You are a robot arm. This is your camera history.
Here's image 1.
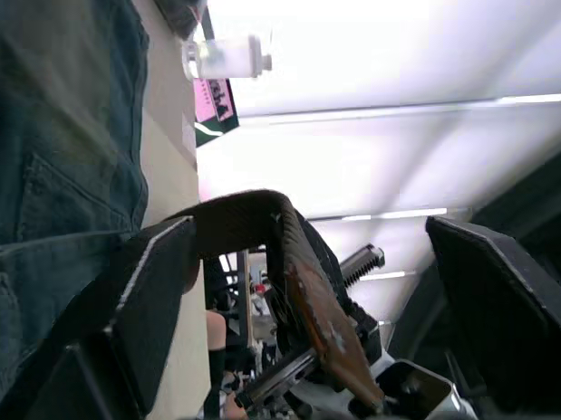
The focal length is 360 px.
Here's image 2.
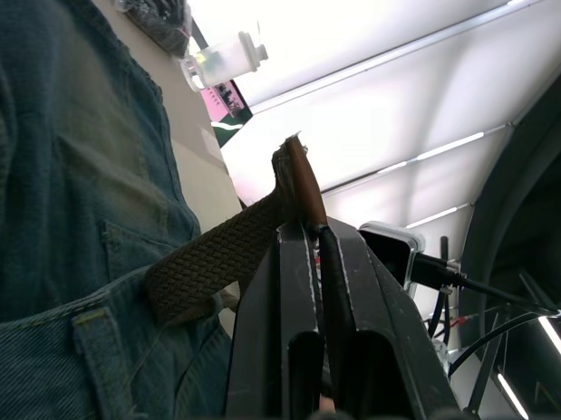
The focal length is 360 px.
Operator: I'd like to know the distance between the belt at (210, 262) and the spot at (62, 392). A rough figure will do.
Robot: Around 7 centimetres.
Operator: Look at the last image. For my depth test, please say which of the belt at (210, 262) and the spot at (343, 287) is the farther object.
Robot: The belt at (210, 262).
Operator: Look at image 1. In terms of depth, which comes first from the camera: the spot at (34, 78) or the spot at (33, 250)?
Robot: The spot at (33, 250).
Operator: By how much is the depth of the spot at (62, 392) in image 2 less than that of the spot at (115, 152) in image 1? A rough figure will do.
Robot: 16 centimetres.
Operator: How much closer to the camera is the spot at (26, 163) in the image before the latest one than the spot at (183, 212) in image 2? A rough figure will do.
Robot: 19 centimetres.
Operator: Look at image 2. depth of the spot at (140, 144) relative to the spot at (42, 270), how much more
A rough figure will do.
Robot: Around 18 centimetres.
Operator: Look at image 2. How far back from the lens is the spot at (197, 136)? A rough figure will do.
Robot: Around 59 centimetres.
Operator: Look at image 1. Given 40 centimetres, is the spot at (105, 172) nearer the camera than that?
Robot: Yes.
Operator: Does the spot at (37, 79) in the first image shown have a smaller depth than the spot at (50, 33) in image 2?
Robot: Yes.
